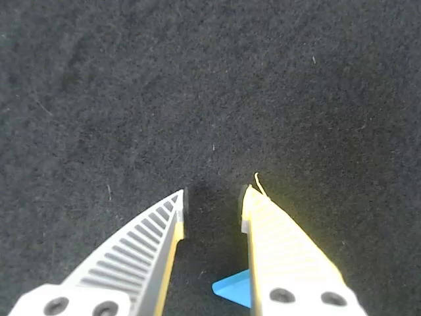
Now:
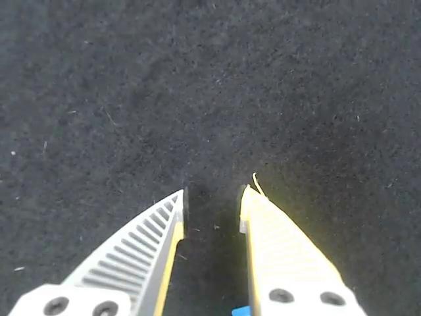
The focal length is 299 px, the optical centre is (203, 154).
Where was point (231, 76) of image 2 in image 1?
[163, 41]
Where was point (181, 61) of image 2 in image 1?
[107, 35]
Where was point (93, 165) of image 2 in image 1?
[40, 160]
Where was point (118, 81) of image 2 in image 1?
[45, 69]
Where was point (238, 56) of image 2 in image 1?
[166, 18]
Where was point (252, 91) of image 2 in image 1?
[189, 53]
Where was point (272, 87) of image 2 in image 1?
[211, 44]
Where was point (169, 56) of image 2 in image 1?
[92, 33]
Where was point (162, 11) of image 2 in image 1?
out of view
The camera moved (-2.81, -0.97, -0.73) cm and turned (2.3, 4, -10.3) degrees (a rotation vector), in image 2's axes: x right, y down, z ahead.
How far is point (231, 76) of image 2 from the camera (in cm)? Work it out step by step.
Match in image 1: (163, 41)
Lens distortion: small
Without the rotation = (163, 41) rotated by (-2.3, -4, 10.3) degrees = (162, 46)
Disparity in x = 162 - 231 = -69 px
Pixels from centre = 162 - 203 = -41 px
Depth = (focal length · move right - pixels from centre · move ahead) / disparity = (299 · (-2.81) - (-41) · (-0.73)) / (-69) = (-840.19 - 29.93) / (-69) = -870.12 / (-69) = 12.6 cm
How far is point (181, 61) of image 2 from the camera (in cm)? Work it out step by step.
Match in image 1: (107, 35)
Lens distortion: small
Without the rotation = (107, 35) rotated by (-2.3, -4, 10.3) degrees = (107, 29)
Disparity in x = 107 - 181 = -74 px
Pixels from centre = 107 - 203 = -96 px
Depth = (focal length · move right - pixels from centre · move ahead) / disparity = (299 · (-2.81) - (-96) · (-0.73)) / (-74) = (-840.19 - 70.08) / (-74) = -910.27 / (-74) = 12.3 cm
